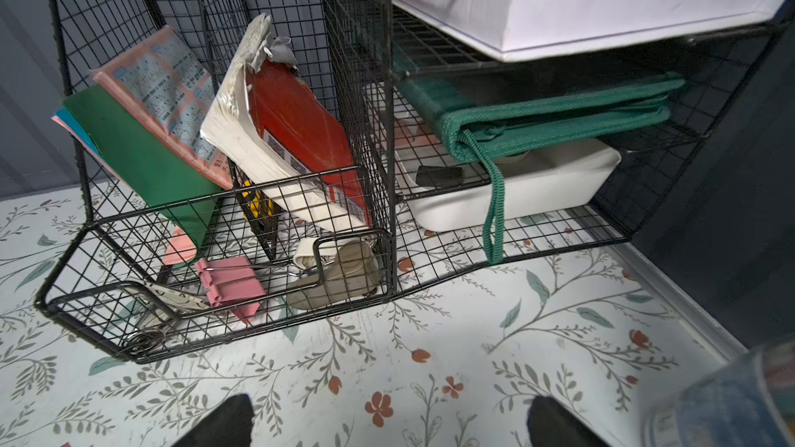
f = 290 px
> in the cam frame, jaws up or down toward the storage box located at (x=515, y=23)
Up.
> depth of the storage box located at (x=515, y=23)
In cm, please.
12.4 centimetres.
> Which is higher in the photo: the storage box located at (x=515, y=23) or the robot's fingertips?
The storage box located at (x=515, y=23).
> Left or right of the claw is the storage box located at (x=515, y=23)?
Right.
